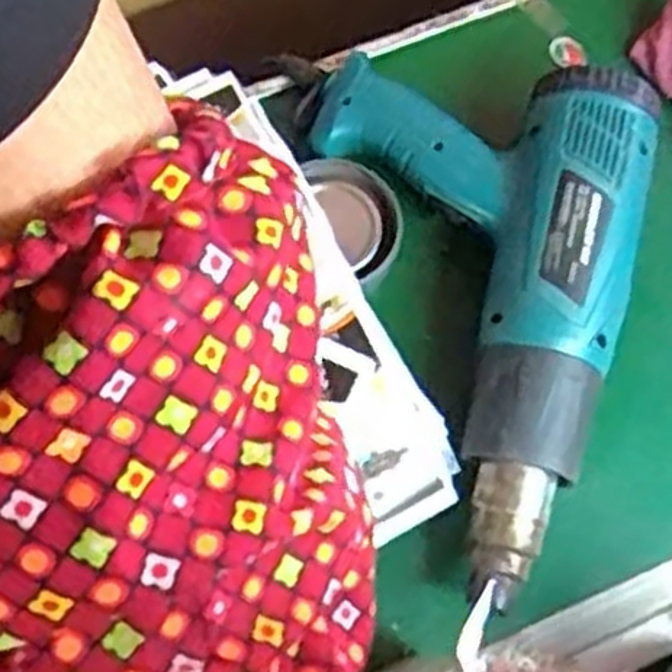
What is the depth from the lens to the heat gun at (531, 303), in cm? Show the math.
Edge pixels: (538, 82), (518, 588)
True size across the view ~ 26.0 cm
Size in pixels = sqrt((538 - 518)**2 + (588 - 82)**2) = 506 px
Focal length ~ 1050 px
Distance from the camera = focal length * true size / size in pixels = 1050 * 26.0 / 506 = 54.0 cm
